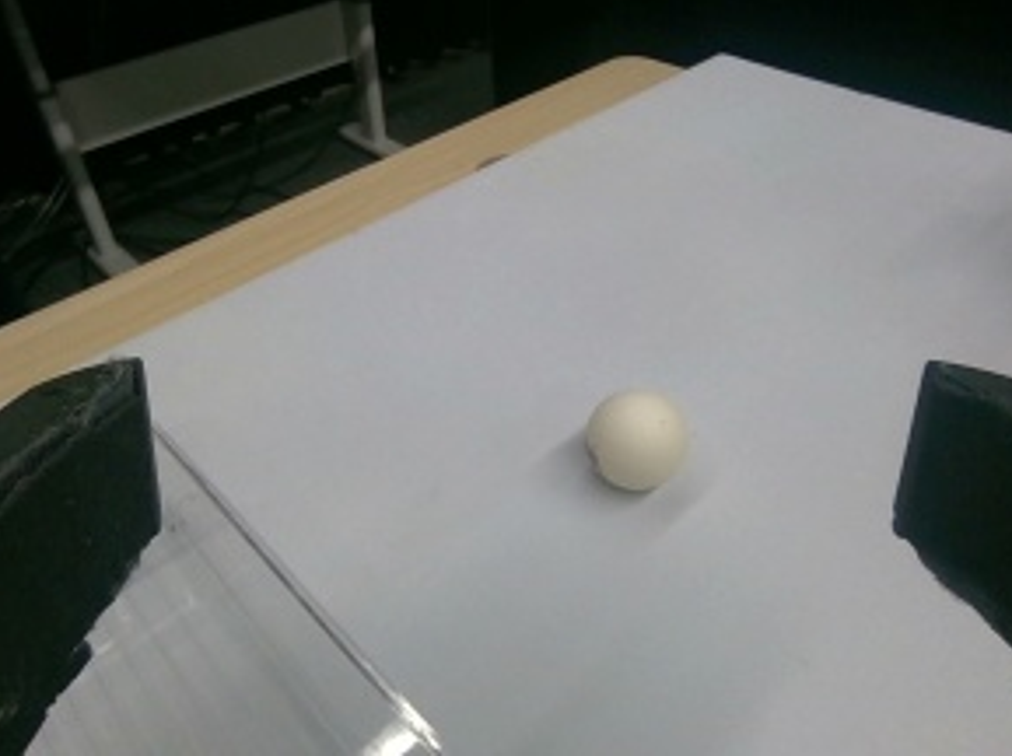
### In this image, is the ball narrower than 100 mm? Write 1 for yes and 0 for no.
1

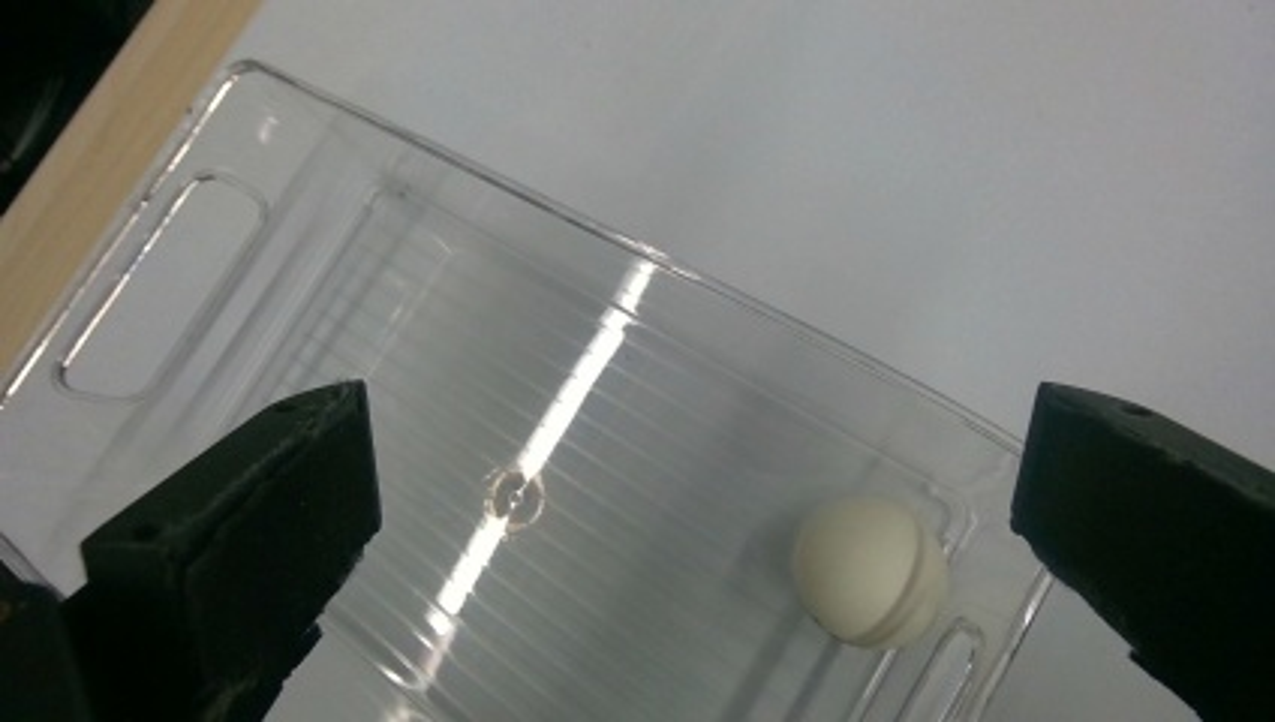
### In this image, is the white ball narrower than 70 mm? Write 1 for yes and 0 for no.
1

